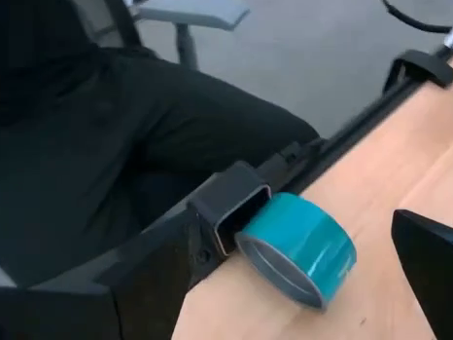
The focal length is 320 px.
* **wrist cam up-down from the tool axis to the small teal can at x=294, y=242:** 1.5 inches down
* **TCP to the small teal can at x=294, y=242 along tool axis:** 1.8 inches
